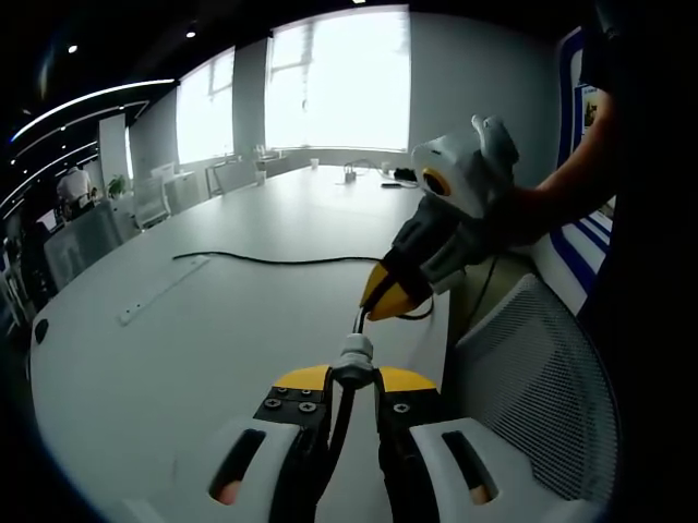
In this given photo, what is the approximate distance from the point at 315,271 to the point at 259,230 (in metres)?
0.320

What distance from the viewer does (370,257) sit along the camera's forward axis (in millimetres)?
545

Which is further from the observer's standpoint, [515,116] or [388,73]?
[388,73]

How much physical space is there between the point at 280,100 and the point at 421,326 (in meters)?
3.252

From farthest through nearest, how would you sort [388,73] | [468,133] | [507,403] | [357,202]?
[388,73] → [357,202] → [507,403] → [468,133]

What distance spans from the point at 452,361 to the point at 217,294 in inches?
17.72

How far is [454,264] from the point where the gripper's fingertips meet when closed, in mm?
122

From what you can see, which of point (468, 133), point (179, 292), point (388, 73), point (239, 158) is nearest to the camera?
point (468, 133)

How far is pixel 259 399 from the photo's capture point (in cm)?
23.8

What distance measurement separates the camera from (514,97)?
142.1 centimetres

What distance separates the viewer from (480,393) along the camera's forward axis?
0.744 feet

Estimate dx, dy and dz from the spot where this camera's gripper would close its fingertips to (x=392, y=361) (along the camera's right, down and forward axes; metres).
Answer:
(0.051, 0.077, 0.186)

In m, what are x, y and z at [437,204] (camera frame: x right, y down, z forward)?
(0.081, -0.058, 0.207)

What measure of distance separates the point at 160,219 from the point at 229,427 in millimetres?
3330

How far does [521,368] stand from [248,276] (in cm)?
51.3

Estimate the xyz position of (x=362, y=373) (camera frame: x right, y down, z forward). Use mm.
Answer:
(5, 55, 108)

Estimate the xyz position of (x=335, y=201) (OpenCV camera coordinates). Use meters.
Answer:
(-0.076, -0.273, 0.963)

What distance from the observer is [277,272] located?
1.591 ft

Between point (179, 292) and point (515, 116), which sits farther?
point (515, 116)

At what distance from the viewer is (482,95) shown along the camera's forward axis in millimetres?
1566

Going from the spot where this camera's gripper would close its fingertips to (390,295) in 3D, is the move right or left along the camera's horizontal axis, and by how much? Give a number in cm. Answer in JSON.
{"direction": "right", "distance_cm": 3.1}

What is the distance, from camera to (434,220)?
209 mm

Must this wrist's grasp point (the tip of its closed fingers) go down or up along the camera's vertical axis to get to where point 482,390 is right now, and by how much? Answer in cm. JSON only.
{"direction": "down", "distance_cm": 10.0}

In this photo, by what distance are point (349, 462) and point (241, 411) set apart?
14.3 cm

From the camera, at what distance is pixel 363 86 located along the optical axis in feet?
6.638

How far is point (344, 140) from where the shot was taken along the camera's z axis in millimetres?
2450

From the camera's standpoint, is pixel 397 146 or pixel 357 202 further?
pixel 397 146
